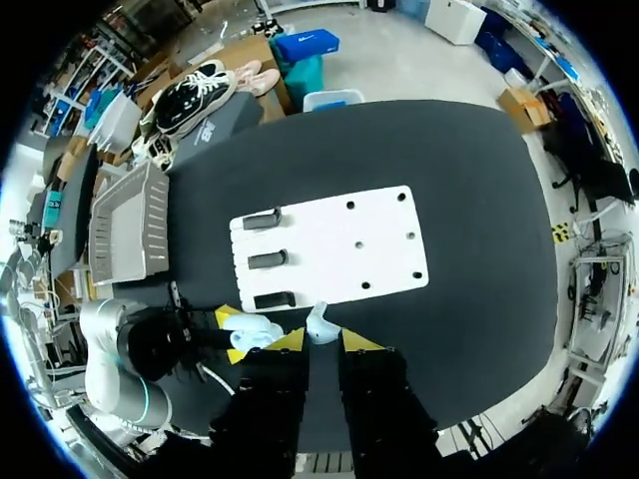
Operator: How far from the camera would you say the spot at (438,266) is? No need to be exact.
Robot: 0.30 meters
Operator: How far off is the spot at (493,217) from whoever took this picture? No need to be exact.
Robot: 0.29 meters
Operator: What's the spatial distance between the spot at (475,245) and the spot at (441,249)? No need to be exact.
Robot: 0.07 meters
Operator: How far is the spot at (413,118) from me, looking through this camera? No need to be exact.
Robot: 0.31 meters
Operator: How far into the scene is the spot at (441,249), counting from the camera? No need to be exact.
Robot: 0.30 meters
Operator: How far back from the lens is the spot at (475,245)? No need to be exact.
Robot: 0.29 meters
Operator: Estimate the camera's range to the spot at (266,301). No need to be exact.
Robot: 0.29 meters
